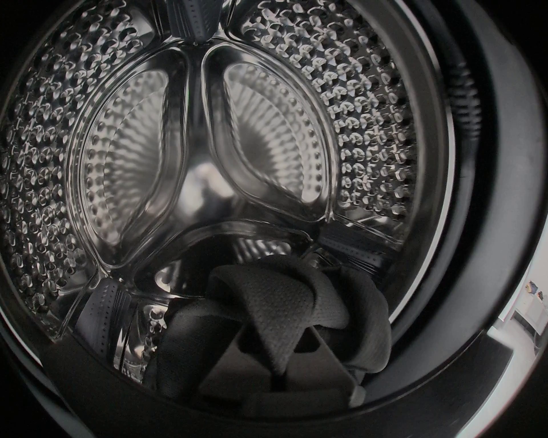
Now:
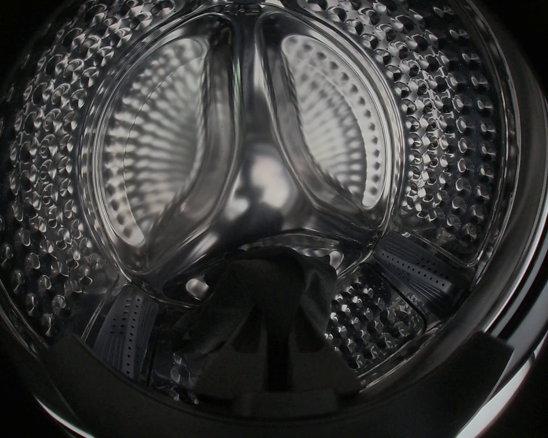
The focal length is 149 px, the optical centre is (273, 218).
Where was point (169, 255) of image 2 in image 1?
[138, 249]
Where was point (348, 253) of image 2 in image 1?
[294, 243]
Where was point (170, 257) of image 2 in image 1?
[139, 252]
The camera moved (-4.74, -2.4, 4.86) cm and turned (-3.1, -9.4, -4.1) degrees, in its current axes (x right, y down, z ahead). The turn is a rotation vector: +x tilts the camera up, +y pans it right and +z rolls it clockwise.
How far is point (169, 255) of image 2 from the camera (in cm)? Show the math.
Match in image 1: (138, 249)
Lens distortion: too large to triangulate
Estimated depth ≈ 16.8 cm
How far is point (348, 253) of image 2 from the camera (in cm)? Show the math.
Match in image 1: (294, 243)
Lens distortion: too large to triangulate
Estimated depth ≈ 26.2 cm
